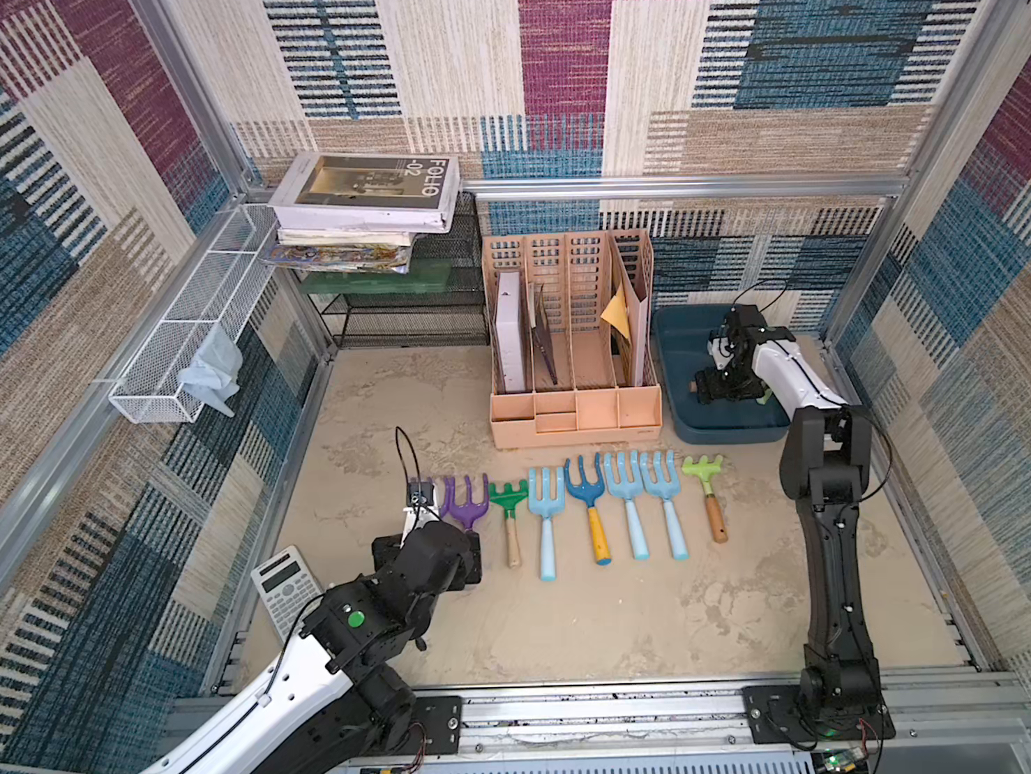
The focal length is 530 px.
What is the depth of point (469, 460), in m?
1.037
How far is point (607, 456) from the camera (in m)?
1.014
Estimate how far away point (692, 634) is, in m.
0.831
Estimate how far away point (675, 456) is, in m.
1.028
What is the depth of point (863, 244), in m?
1.090
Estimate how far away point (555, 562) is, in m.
0.894
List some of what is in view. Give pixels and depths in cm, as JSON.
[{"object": "white folio book", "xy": [372, 192], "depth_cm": 84.6}, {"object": "crumpled plastic bag", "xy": [211, 377], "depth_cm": 67.2}, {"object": "pink plastic desk organizer", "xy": [560, 324], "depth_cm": 122.3}, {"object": "green folder on shelf", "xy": [420, 277], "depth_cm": 103.2}, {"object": "black mesh shelf rack", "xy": [441, 292], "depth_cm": 96.8}, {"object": "stack of magazines", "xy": [340, 250], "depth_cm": 83.9}]
